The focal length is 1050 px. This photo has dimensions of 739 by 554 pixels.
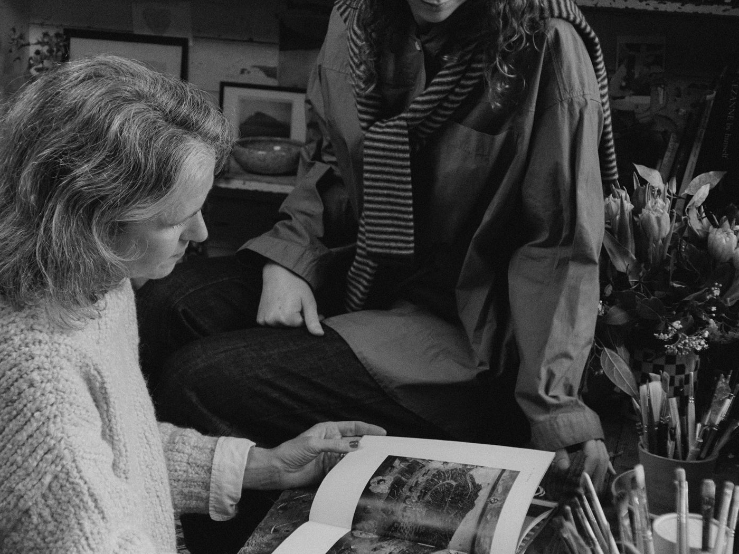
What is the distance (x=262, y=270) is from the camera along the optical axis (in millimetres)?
1771

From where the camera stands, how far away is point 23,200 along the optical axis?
102 cm

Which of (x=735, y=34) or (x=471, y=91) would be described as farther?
(x=735, y=34)

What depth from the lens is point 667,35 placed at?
2.60m

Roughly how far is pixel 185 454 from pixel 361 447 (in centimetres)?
23

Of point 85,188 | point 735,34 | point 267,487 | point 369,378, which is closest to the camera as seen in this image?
point 85,188

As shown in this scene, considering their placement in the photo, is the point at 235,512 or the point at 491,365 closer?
the point at 235,512

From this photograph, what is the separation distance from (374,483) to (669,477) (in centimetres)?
35

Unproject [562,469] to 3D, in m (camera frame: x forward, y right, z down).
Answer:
(1.36, 0.25, 0.25)

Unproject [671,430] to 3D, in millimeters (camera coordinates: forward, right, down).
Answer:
(1274, 360, 183)

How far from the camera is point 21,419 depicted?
0.95 metres

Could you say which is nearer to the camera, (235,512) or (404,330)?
(235,512)

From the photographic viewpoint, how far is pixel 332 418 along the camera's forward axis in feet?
5.17

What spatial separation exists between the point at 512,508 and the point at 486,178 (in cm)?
63

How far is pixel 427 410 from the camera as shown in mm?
1583

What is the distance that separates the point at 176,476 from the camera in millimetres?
1312

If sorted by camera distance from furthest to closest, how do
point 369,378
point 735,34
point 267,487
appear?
point 735,34 → point 369,378 → point 267,487

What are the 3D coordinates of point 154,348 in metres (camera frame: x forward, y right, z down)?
(1.73, -0.35, 0.12)

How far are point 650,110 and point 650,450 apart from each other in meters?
1.51

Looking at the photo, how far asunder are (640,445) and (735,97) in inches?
49.8

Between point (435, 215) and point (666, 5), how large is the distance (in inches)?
35.4

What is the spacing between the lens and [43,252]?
3.33 feet

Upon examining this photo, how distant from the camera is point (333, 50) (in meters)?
1.78
